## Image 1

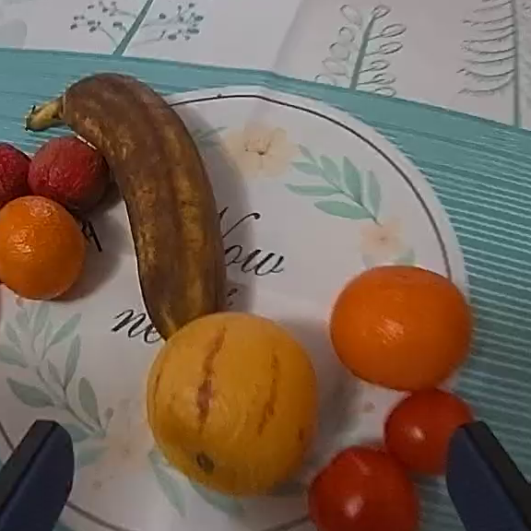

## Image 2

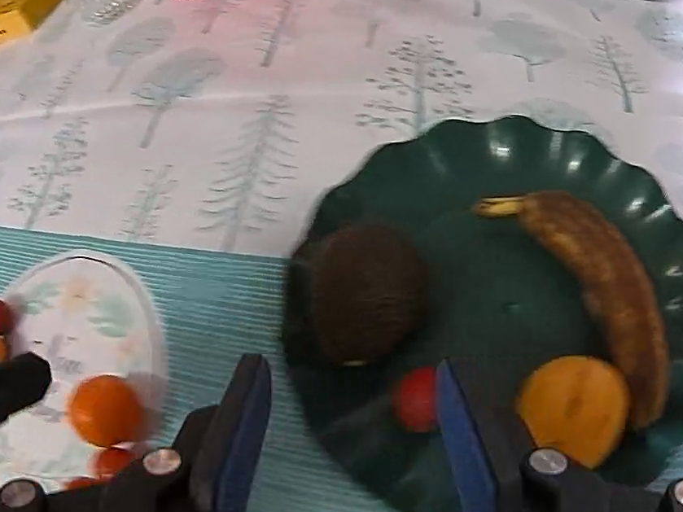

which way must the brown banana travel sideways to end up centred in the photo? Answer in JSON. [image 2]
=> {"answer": "left"}
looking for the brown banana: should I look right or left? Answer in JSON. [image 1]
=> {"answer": "left"}
